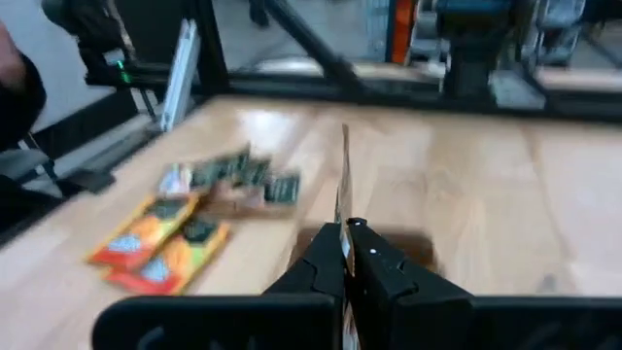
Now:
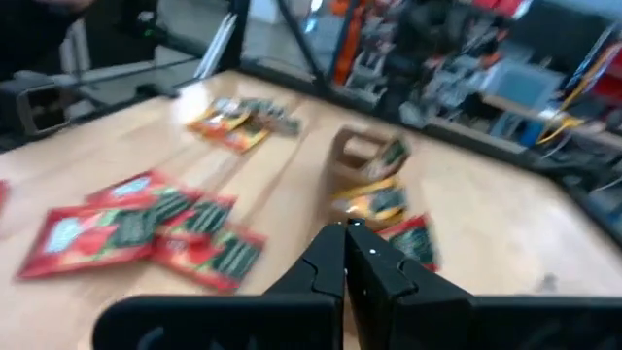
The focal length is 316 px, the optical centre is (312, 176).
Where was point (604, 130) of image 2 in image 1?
out of view
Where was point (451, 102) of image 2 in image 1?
[566, 17]
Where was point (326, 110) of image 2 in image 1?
[355, 122]
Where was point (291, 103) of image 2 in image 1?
[295, 130]
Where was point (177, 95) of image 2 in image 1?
[108, 183]
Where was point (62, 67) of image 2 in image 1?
[136, 110]
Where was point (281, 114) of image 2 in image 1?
[259, 176]
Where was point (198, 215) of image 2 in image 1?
out of view
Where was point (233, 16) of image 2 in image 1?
[191, 23]
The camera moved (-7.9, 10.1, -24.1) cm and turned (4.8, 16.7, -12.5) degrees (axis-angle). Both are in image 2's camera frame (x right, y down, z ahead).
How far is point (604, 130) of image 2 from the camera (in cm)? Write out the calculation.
In image 1: out of view, so can't triangulate
Estimated depth ~ 204.1 cm
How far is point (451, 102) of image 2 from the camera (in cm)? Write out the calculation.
In image 1: (566, 17)
Lens distortion: small
Corrected for the turn = (566, 17) rotated by (-4.8, -16.7, 12.5) degrees = (455, 110)
Parallax in y = 110 - 102 = 8 px, too small to triangulate
Estimated depth ~ 206.6 cm
